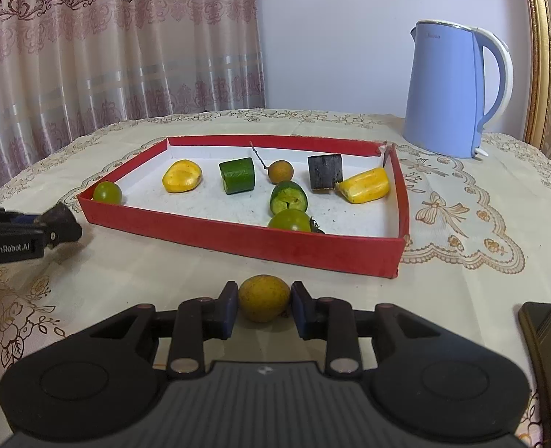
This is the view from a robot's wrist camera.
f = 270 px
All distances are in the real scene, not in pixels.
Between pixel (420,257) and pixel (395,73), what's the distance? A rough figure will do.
106cm
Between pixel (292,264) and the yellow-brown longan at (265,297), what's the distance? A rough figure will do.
7cm
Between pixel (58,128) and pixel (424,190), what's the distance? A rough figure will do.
107cm
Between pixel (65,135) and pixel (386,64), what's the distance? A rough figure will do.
129cm
